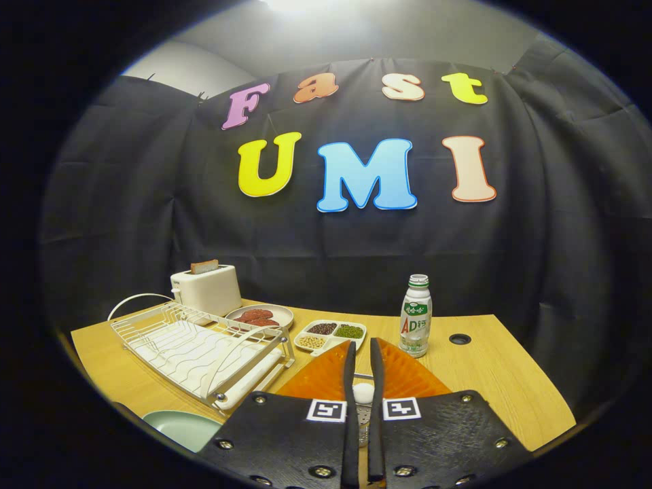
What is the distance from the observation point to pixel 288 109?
2.650 feet

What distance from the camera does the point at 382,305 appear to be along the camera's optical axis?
2.399 ft

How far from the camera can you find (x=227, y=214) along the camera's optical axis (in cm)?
88.5

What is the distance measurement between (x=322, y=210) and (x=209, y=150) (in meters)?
0.72

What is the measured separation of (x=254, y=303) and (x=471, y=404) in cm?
81.0

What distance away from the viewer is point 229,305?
654 mm

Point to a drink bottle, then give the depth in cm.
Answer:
(415, 320), 36.3 cm

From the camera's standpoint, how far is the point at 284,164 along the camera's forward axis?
81.3cm

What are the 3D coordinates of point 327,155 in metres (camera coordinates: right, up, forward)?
(-0.008, 0.378, 0.765)

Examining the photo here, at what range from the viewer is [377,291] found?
28.99 inches

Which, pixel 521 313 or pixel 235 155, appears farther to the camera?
pixel 235 155

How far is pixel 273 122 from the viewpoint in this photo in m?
0.83

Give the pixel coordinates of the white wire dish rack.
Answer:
(197, 347)

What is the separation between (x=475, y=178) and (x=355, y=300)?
653 millimetres

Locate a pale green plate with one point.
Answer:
[183, 428]

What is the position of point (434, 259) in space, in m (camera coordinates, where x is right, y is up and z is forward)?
(0.356, -0.054, 0.672)

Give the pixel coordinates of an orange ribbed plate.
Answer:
[408, 377]

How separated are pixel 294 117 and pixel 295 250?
2.110 feet

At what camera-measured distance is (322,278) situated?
0.79 meters

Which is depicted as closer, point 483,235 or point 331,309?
point 483,235

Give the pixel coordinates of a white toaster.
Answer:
[207, 288]

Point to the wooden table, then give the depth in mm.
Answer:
[502, 380], 218 mm
